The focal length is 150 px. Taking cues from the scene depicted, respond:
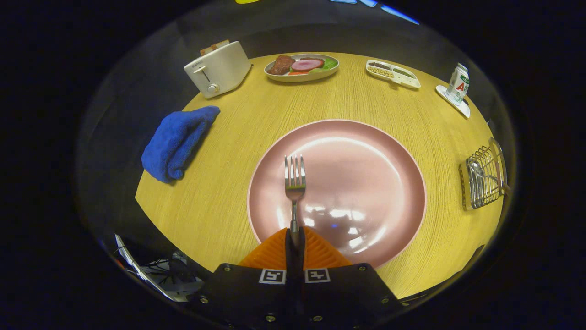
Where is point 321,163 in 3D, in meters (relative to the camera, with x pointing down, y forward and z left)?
(-0.010, 0.178, -0.030)

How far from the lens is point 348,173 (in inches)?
6.66

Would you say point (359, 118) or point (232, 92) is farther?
point (232, 92)

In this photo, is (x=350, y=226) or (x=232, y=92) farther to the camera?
(x=232, y=92)

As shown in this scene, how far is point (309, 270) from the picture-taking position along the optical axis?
0.218ft

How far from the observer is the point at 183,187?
210 millimetres

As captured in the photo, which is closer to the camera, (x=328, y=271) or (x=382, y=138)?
(x=328, y=271)

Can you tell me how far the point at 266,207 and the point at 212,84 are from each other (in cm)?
35.0

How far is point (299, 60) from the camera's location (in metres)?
0.311

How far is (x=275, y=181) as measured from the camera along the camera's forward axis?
173 millimetres

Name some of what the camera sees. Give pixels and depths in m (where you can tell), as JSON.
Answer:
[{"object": "big pink plate", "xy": [366, 151], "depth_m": 0.172}, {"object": "wire cutlery holder", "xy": [483, 178]}, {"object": "white toaster", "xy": [219, 68], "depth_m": 0.233}, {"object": "blue towel", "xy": [176, 142], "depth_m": 0.187}, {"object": "bench", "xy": [219, 192], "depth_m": 0.193}, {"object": "small divided dish", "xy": [393, 73], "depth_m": 0.254}]

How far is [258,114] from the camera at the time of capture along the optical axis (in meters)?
0.250

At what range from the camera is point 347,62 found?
0.325m

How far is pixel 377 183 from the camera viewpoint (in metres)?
0.157

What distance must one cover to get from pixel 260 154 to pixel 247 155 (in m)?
0.021

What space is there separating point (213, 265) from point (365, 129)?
11.26 inches

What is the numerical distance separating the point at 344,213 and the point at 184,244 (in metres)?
0.245

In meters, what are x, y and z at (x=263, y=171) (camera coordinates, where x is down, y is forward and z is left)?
(0.001, 0.165, 0.037)
